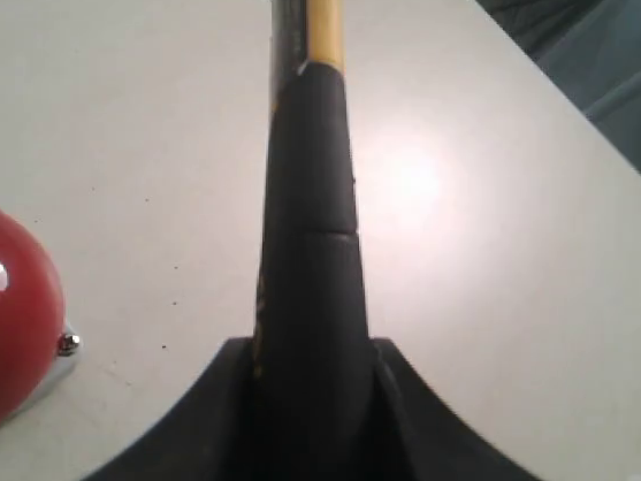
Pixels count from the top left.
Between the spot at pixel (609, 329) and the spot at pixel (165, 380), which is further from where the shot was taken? the spot at pixel (609, 329)
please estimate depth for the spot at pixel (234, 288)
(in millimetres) 319 mm
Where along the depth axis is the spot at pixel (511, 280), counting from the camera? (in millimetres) 459 mm
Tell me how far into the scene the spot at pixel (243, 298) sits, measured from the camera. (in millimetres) 319 mm
